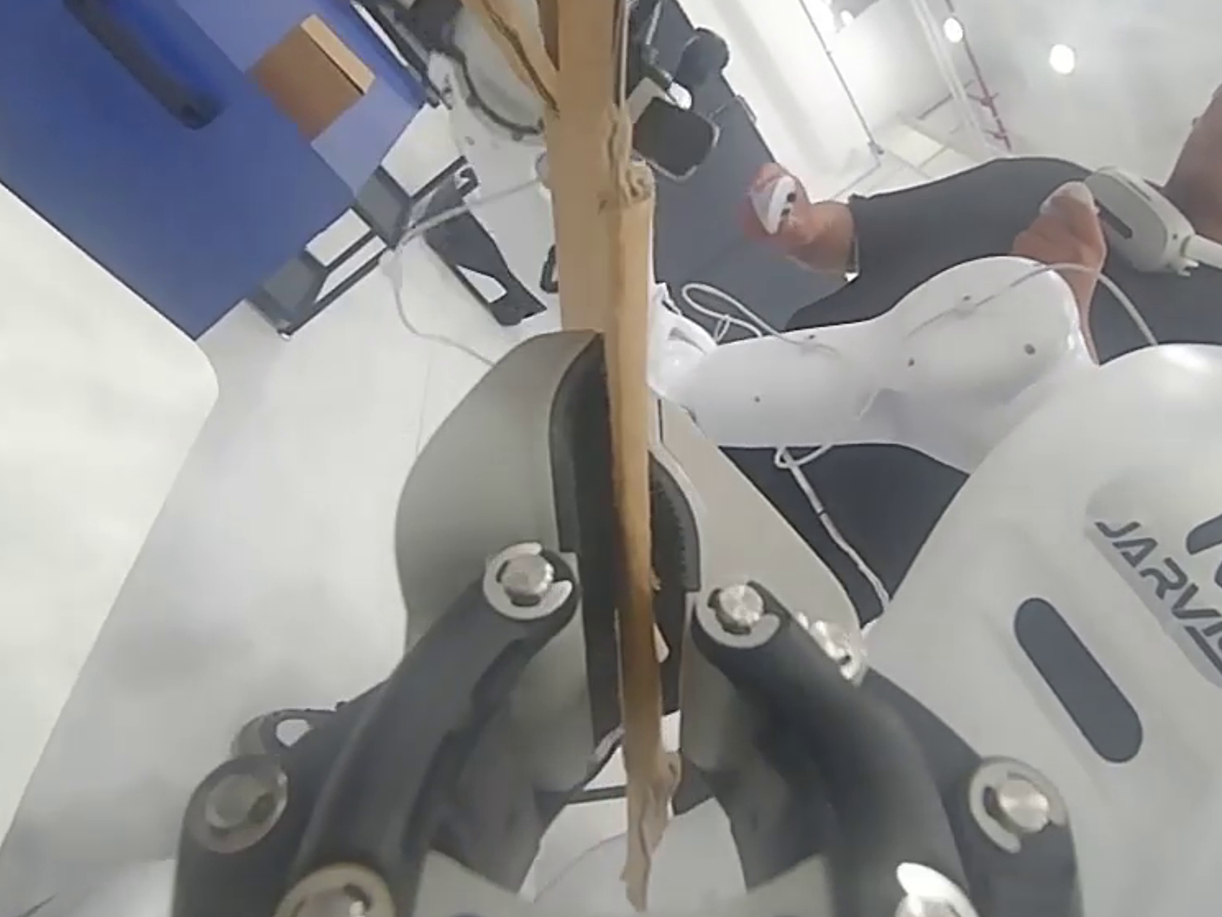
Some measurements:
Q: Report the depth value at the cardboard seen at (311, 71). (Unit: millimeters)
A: 731
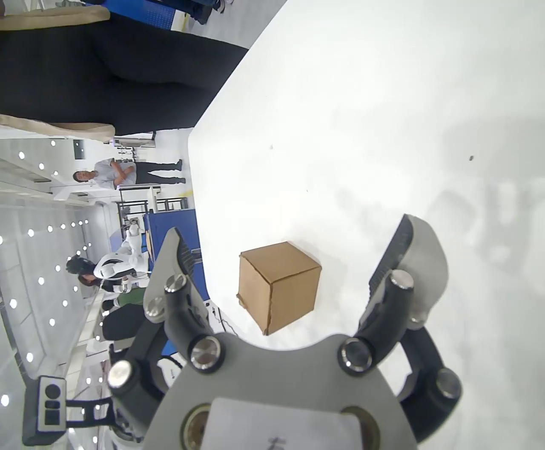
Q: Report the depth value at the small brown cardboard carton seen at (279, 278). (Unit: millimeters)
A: 231
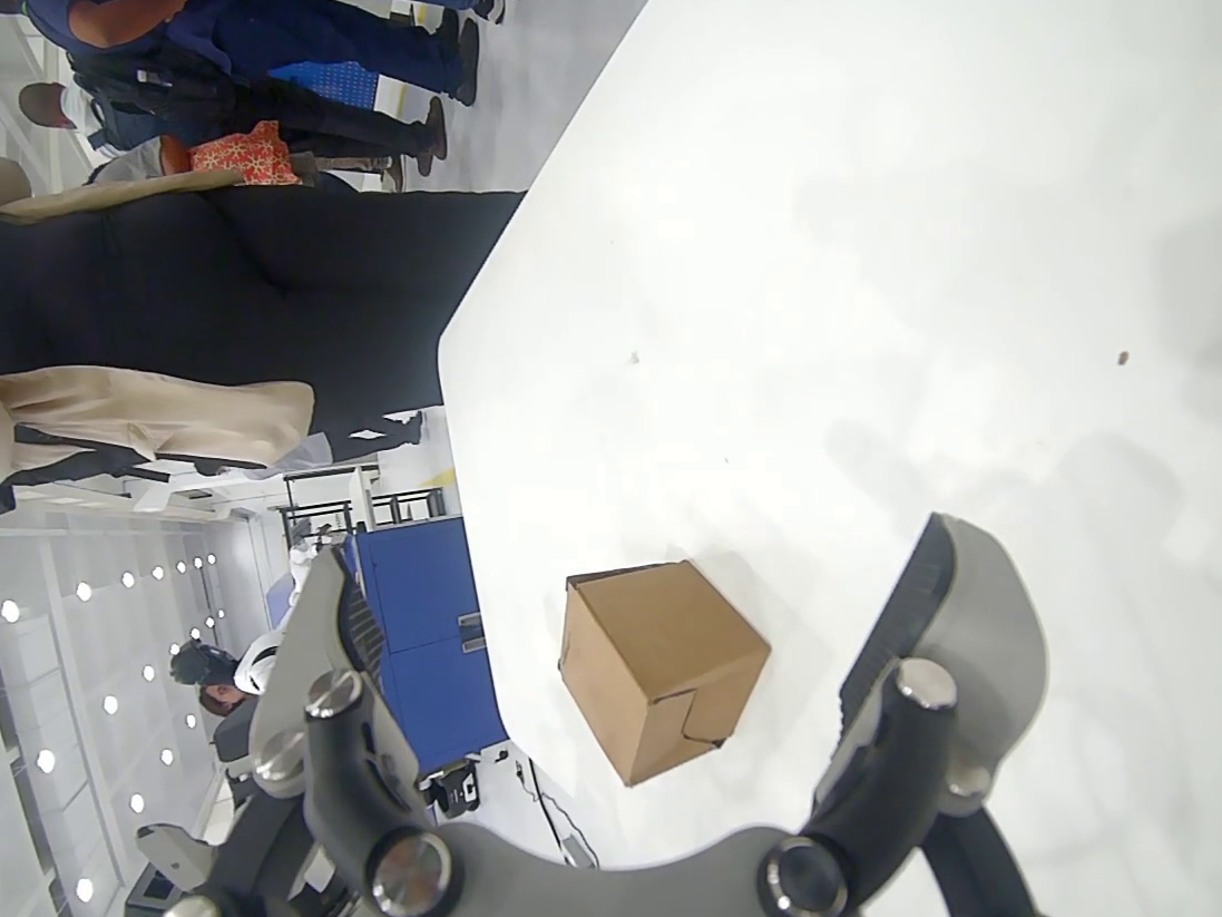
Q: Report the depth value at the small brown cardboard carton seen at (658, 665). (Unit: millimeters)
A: 261
